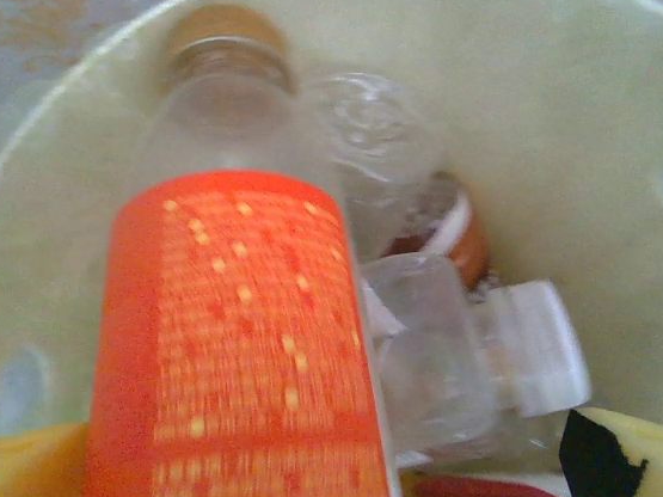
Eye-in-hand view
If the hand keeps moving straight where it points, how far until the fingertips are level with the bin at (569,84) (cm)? 11.7
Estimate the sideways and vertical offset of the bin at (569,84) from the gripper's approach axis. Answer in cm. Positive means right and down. (+8.9, -5.5)
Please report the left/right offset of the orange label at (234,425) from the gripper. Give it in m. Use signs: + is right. -0.015
